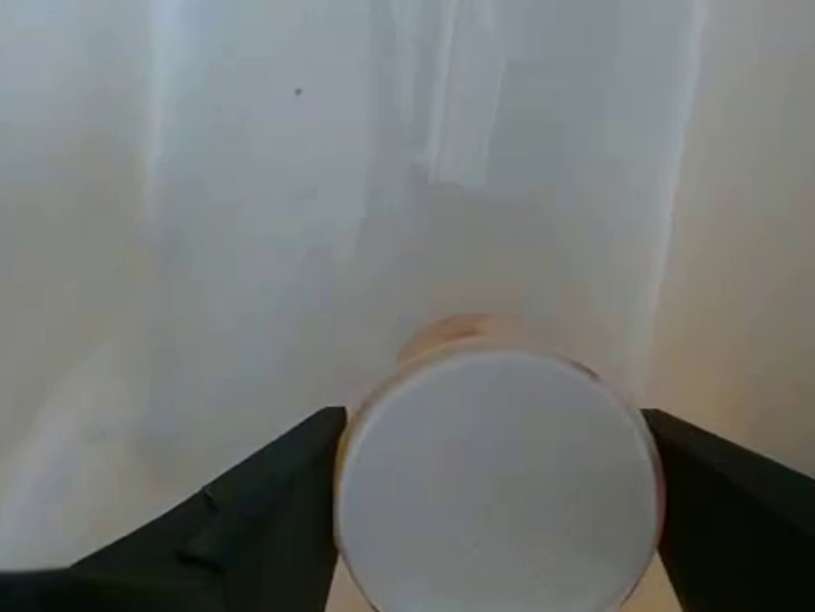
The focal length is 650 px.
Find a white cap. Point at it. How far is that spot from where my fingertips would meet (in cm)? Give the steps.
Where the fingertips would meet: at (501, 432), depth ~ 10.9 cm
White cap: at (499, 501), depth ~ 8.4 cm
Forward = object depth - fingertip depth = 8.4 - 10.9 = -2.5 cm
Right of the fingertips ~ -0.3 cm
Down from the fingertips ~ 0.5 cm
Straight-line distance = sqrt(forward**2 + right**2 + down**2) = sqrt((-2.5)**2 + (-0.3)**2 + 0.5**2) = 2.6 cm
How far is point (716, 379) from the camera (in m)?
0.157
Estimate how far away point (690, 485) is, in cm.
8.5
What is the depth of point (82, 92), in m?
0.152
